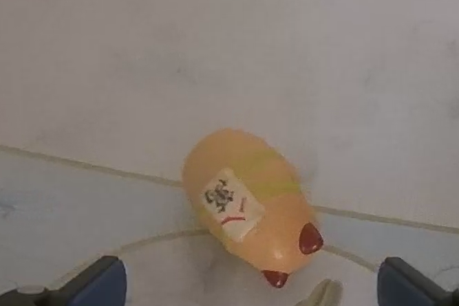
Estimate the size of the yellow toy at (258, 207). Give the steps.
Real span ≈ 7.4 cm
Edges: (197, 144), (309, 259)
Span in pixels = √((309 − 197)² + (259 − 144)²) = 161 px
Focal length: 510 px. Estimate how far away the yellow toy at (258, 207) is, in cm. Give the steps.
Depth = focal length × real span ÷ span in pixels = 510 × 7.4 ÷ 161 = 23.4 cm
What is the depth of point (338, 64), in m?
0.342
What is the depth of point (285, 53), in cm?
35.2
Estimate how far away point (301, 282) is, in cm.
23.8
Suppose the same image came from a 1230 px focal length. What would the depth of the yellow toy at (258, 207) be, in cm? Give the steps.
Depth = focal length × real span ÷ span in pixels = 1230 × 7.4 ÷ 161 = 56.5 cm
